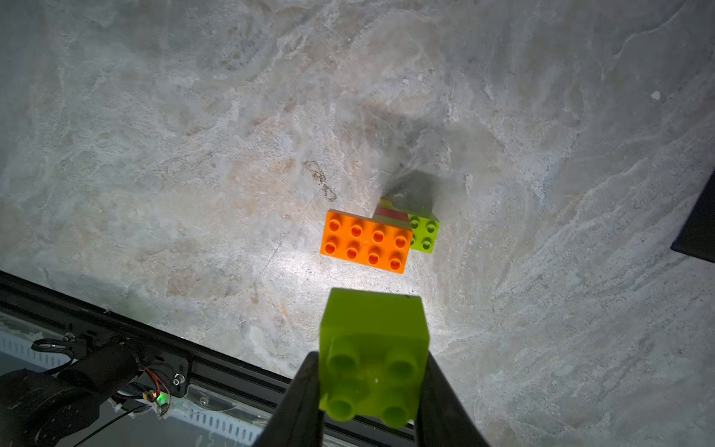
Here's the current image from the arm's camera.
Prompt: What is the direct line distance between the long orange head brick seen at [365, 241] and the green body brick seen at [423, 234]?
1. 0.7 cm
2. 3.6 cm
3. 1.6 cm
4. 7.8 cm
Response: 4. 7.8 cm

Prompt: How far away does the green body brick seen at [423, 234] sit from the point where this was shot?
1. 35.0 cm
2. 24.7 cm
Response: 2. 24.7 cm

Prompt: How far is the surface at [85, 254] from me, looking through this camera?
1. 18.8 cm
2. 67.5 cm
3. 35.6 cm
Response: 3. 35.6 cm

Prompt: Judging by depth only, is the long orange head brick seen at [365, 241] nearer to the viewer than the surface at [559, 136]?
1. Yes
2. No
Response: 1. Yes

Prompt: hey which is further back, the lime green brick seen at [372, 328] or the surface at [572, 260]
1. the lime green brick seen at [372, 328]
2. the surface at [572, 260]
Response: 2. the surface at [572, 260]

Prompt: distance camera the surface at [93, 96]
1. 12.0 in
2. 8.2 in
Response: 1. 12.0 in

